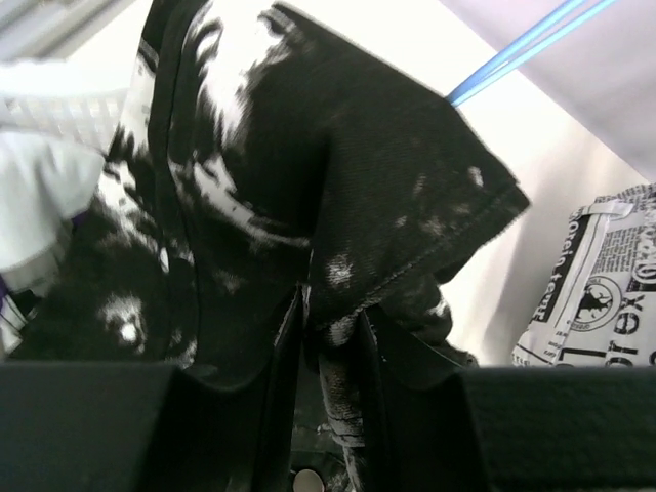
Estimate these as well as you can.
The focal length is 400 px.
I'd like the distance from the camera to the printed trousers at x=600, y=297.
Answer: Depth: 30.5 centimetres.
Determine if the printed trousers at x=600, y=297 is positioned left of the end effector. Write 1 for yes and 0 for no.
Answer: 0
